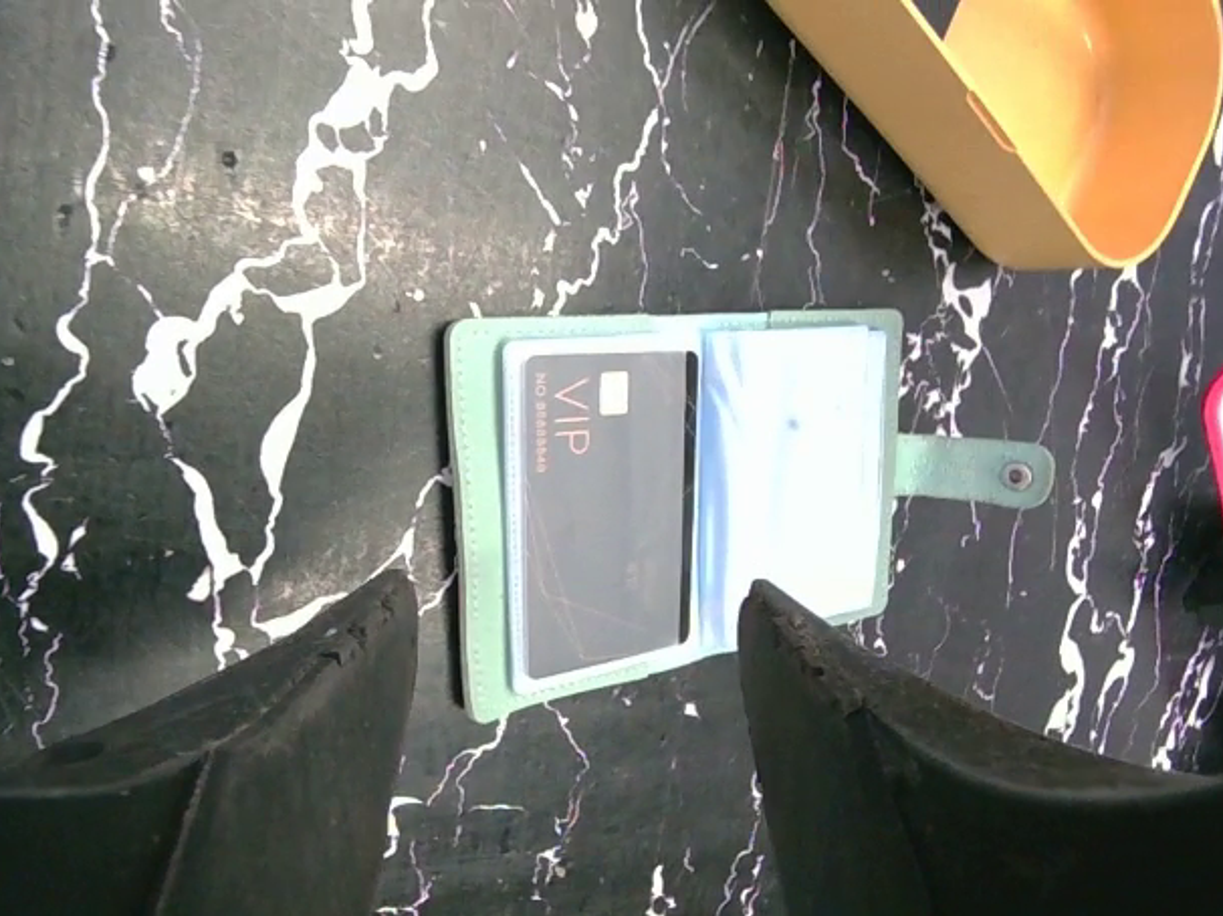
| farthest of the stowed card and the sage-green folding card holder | The sage-green folding card holder |
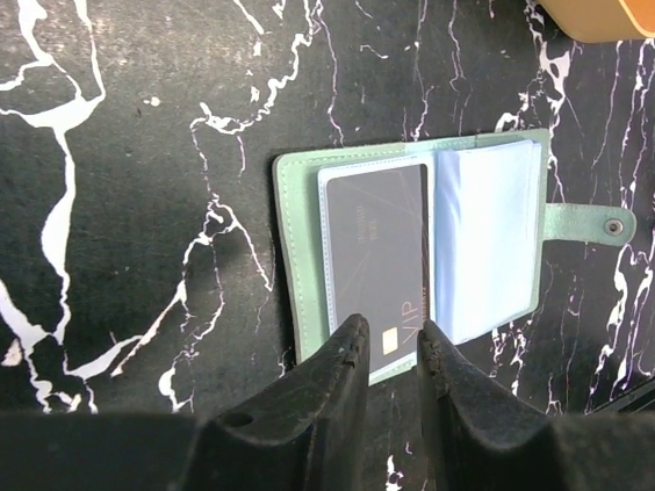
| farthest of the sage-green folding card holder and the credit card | The sage-green folding card holder |
